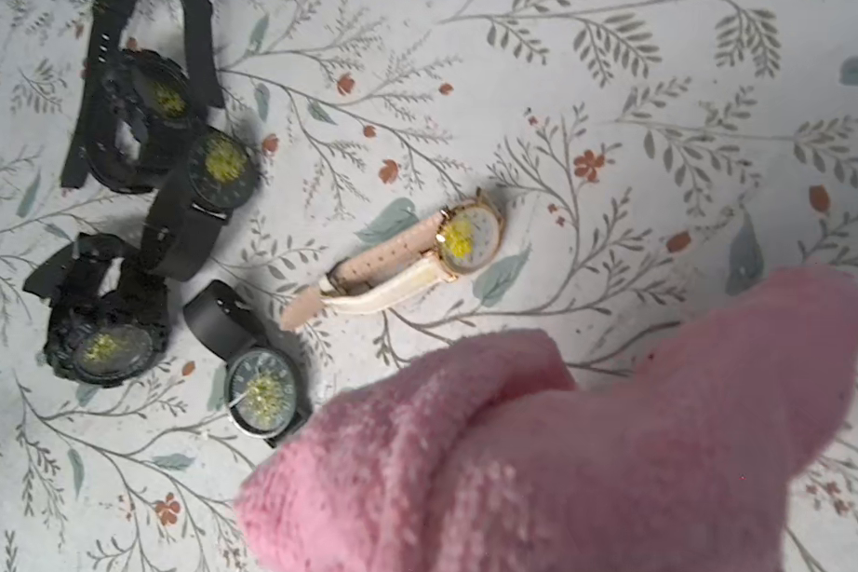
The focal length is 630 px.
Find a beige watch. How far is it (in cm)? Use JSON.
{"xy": [450, 243], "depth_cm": 26.8}
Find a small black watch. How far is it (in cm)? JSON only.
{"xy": [214, 181], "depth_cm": 32.4}
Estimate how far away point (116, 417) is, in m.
0.351
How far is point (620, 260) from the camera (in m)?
0.259
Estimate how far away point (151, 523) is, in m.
0.327
